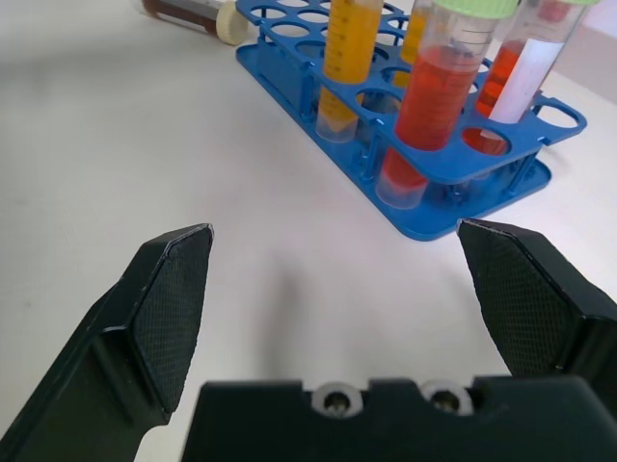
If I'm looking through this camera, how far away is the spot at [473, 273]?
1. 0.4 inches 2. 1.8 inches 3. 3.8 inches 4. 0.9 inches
3
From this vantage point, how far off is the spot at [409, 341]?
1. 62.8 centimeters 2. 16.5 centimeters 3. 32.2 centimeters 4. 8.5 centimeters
2
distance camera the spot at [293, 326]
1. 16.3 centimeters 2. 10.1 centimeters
1
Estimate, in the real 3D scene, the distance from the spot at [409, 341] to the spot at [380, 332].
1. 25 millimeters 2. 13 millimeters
2
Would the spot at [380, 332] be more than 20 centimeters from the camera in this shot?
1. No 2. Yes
1
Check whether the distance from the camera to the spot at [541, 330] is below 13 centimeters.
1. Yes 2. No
1
